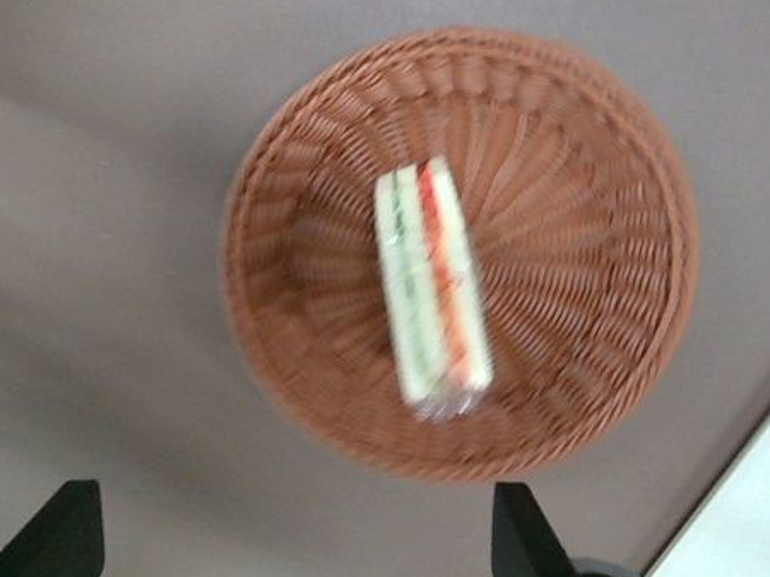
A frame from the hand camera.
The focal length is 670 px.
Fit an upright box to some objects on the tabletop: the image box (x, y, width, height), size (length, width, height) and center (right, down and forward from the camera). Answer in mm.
white plastic object: [375, 158, 118, 261]; [122, 53, 132]; [26, -10, 404] mm

